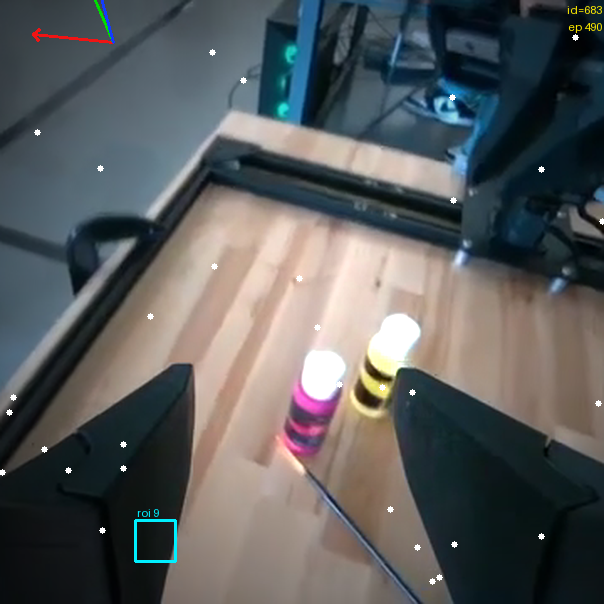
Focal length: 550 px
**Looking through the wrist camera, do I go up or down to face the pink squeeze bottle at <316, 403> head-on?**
down

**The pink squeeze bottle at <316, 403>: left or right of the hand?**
right

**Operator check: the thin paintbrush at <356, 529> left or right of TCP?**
right

